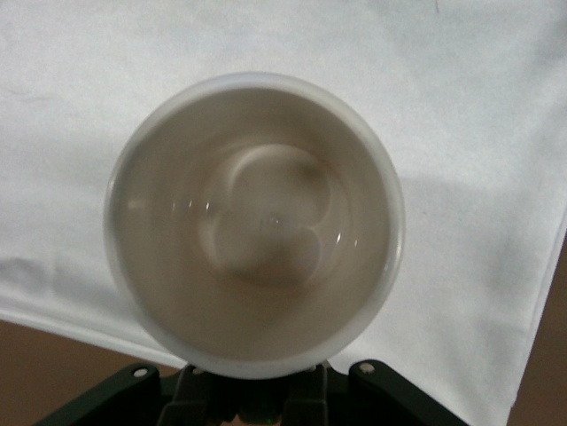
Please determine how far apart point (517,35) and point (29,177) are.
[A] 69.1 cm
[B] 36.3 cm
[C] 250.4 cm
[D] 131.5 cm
B
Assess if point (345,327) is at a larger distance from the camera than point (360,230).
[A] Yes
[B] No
B
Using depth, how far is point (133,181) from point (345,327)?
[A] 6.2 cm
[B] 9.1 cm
B
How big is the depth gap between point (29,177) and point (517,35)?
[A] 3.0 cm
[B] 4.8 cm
B
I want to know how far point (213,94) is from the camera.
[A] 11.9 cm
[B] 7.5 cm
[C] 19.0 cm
A
